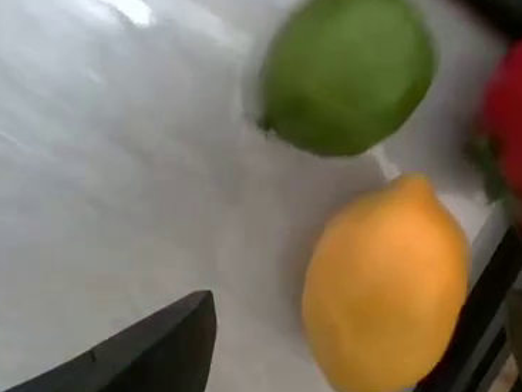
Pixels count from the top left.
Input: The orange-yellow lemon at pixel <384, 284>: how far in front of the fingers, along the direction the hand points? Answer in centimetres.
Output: 2.1 centimetres.
